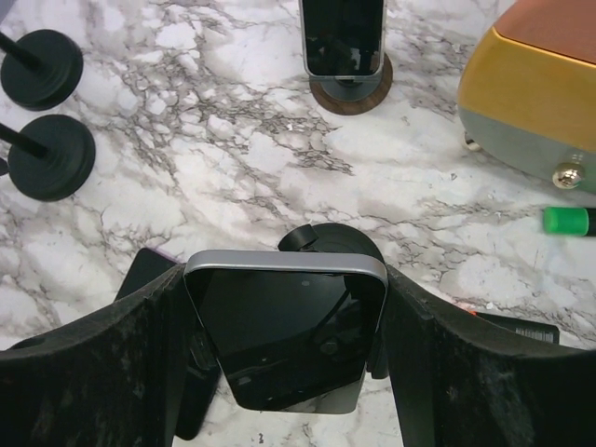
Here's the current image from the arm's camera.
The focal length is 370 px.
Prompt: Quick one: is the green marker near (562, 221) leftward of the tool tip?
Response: No

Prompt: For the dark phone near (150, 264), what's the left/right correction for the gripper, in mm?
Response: left: 159

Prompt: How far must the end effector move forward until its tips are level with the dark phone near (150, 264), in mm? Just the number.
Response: 146

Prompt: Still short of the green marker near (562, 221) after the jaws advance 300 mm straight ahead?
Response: No

